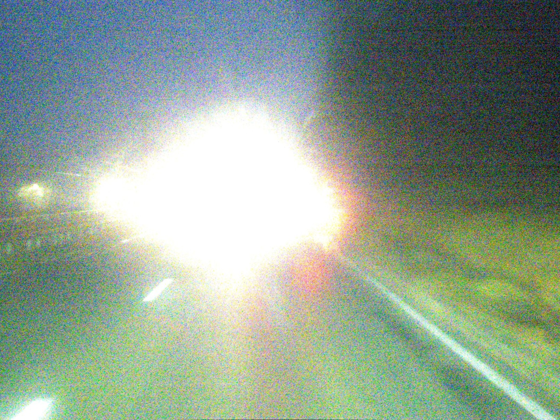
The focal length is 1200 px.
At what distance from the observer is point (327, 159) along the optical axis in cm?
2961

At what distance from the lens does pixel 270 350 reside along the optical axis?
1137 centimetres

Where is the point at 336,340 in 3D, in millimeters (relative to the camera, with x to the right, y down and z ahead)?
(577, 1319, 12249)

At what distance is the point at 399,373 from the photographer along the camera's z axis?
1014 centimetres

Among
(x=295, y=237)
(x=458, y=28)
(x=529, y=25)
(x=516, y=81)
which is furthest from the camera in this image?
(x=458, y=28)

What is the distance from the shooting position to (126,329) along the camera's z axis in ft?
42.5

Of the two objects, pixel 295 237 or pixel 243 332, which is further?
pixel 295 237

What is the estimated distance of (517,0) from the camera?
31.3 metres

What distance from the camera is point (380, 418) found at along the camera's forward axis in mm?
7977

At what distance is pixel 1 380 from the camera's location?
9.51 metres

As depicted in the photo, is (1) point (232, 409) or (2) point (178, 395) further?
(2) point (178, 395)

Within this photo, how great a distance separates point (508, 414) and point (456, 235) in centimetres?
1836

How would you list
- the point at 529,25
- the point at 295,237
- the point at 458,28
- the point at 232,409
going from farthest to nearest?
1. the point at 458,28
2. the point at 295,237
3. the point at 529,25
4. the point at 232,409

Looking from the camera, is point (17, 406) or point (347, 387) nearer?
point (17, 406)

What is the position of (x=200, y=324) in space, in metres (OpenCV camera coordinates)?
(-0.87, 1.24, 13.08)

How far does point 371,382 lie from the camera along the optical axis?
9.67 meters

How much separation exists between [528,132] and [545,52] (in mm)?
2672

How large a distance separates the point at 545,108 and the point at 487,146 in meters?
11.4

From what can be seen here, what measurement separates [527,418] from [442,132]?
41451 mm

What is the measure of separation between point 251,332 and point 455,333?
2.23m

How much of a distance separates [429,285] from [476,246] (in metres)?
6.63

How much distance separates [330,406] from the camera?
860 centimetres

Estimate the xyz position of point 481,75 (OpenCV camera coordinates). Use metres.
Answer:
(6.46, -4.30, 38.52)
